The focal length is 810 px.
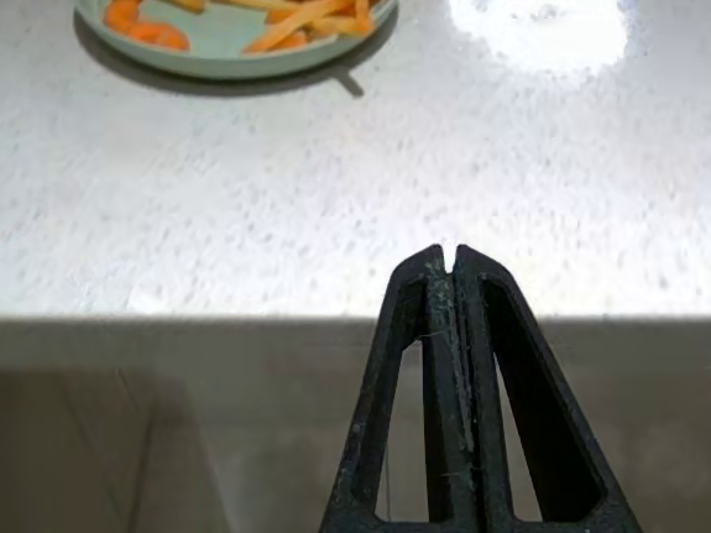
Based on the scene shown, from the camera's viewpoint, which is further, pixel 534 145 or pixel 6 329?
pixel 534 145

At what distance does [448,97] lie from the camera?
1.491ft

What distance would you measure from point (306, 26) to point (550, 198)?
0.558 ft

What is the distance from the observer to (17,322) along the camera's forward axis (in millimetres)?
341

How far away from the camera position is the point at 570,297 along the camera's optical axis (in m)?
0.351

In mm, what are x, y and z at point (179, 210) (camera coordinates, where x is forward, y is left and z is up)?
(386, 83, 26)

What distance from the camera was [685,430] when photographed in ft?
4.257

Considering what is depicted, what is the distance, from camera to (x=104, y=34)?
1.469 ft

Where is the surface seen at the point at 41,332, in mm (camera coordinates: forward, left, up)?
(344, 133, -28)

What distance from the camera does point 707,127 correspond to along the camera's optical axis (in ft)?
1.443

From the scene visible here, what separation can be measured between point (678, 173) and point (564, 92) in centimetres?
8.4

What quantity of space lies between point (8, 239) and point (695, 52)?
403mm

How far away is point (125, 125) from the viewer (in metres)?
0.430

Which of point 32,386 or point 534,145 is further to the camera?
point 32,386

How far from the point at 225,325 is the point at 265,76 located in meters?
0.162

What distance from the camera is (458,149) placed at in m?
0.422

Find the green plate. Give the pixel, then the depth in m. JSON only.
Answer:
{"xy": [231, 45], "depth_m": 0.467}
